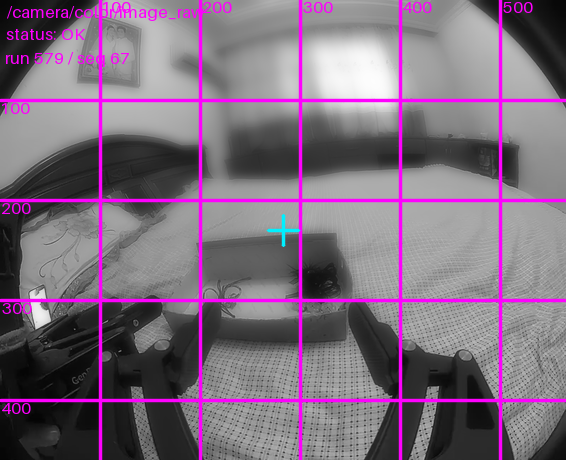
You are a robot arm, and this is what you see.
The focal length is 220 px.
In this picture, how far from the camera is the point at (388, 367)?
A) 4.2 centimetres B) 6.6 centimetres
B) 6.6 centimetres
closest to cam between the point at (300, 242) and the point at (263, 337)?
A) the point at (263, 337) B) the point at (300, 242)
A) the point at (263, 337)
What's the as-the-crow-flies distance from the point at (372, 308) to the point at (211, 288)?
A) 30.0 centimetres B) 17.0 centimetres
A) 30.0 centimetres
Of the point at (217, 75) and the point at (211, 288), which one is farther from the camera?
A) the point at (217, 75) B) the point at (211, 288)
A) the point at (217, 75)
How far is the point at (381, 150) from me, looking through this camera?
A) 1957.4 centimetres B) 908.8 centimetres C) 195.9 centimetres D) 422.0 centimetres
C) 195.9 centimetres
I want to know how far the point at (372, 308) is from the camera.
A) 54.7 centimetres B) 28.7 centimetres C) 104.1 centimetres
B) 28.7 centimetres
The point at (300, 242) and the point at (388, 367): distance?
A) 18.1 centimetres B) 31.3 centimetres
B) 31.3 centimetres
